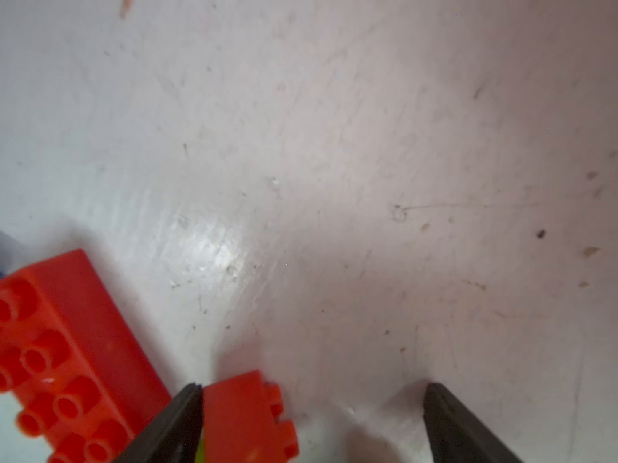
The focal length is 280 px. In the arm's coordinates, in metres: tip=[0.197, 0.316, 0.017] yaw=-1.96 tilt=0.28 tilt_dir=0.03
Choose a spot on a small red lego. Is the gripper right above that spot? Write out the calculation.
Small red lego: pixel (245, 427)
Where the gripper would land: (307, 398)
Gap right in the picture ~ -0.015 m
Gap up in the picture ~ 0.003 m
Picture right, in the arm's axes = (cos(yaw), sin(yaw)) = (cos(-1.96), sin(-1.96)) = (-0.379, -0.925)
Picture up, in the arm's axes = (-sin(yaw), cos(yaw)) = (0.925, -0.379)
Move = gap right * picture right + gap up * picture up = -0.015 * (-0.379, -0.925) + 0.003 * (0.925, -0.379) = (0.008, 0.013) m
New position = tip + move = (0.197, 0.316) + (0.008, 0.013) = (0.205, 0.329) m
Distance to move = sqrt(0.008**2 + 0.013**2) = 0.015 m
Lined up (within 0.02 m)? 0.015 < 0.02, so yes
